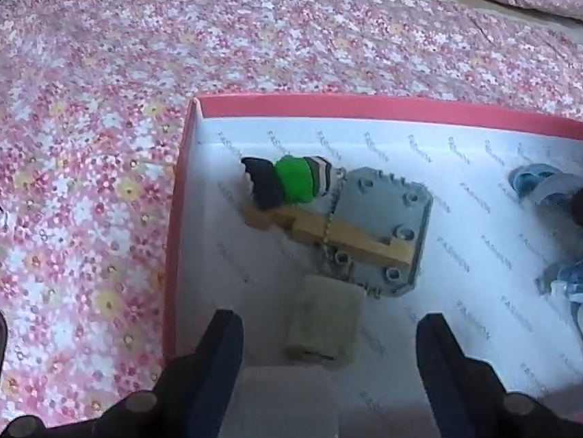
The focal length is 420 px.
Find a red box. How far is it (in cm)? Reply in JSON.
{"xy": [180, 225], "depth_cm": 16.6}
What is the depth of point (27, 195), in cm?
18.0
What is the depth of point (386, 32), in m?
0.389
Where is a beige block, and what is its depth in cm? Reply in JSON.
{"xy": [324, 321], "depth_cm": 14.8}
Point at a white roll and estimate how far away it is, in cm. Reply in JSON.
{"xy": [282, 417], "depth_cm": 11.2}
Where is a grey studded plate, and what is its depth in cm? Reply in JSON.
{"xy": [385, 225], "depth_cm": 19.9}
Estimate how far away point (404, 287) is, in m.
0.186
